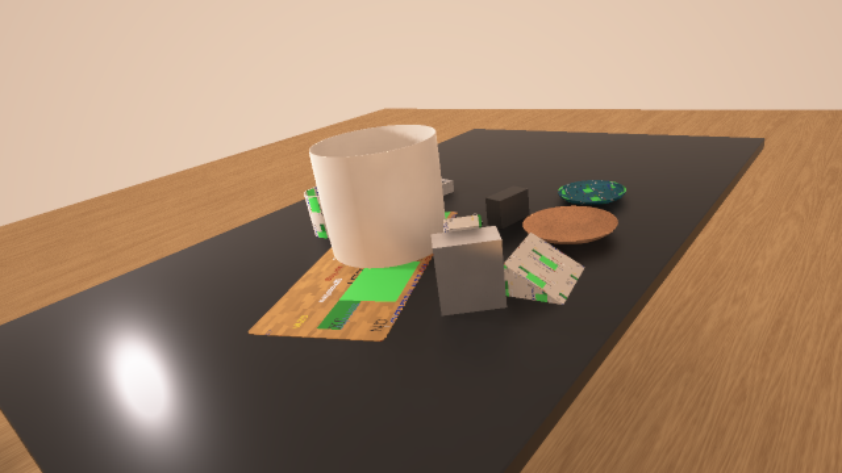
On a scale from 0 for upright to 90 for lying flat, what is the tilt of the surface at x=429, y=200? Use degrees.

1°

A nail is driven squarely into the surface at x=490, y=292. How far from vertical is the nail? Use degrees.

90°

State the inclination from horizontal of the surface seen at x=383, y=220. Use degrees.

89°

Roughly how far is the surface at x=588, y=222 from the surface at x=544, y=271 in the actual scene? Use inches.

9.8 in

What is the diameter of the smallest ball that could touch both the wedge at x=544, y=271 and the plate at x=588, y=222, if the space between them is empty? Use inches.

1.7 in

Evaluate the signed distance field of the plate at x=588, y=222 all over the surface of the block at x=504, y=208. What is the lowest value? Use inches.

1.3 in

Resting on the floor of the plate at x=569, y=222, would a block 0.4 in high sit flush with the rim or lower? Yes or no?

Yes

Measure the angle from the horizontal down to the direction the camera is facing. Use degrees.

23°

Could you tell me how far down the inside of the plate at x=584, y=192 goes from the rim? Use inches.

0.5 in

